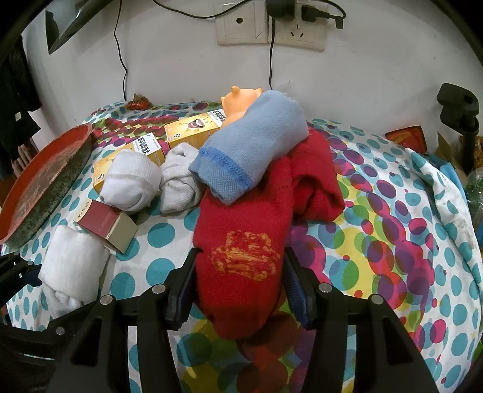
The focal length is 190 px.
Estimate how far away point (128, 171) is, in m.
0.117
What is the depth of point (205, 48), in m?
0.235
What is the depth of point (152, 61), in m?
0.271
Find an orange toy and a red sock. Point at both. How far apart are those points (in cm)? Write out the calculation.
Orange toy: at (235, 102), depth ≈ 17.2 cm
Red sock: at (240, 238), depth ≈ 9.3 cm
Offset across the image ≈ 12.2 cm
Depth offset = 17.2 − 9.3 = 7.9 cm
Total distance = √(offset across the image² + depth offset²) = √(12.2² + 7.9²) = 14.5 cm
